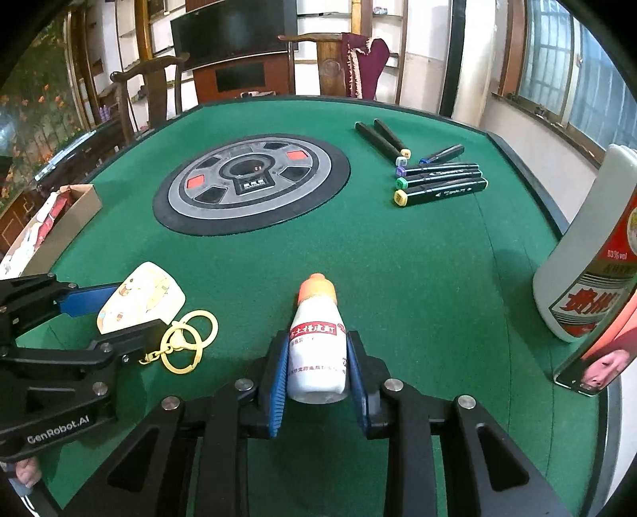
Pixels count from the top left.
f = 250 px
- distance from camera to the orange cap at (317, 289)? Roughly is fine. Reply in plain English.
- The depth is 0.13 metres.
- Depth reading at the surface at (364, 272)? Roughly is fine. Reply in plain English.
- I'd say 0.16 metres.
- Need the farther of the surface at (260, 107) and the surface at (497, 414) from the camera. Reply in plain English.
- The surface at (260, 107) is further away.
- What's the depth of the surface at (487, 189) in this frame? Roughly is fine. Reply in plain English.
- 0.24 metres from the camera.
- If I'm looking through this camera, how far away is the surface at (340, 475)? Roughly is fine. Reply in plain English.
- I'd estimate 0.09 metres.
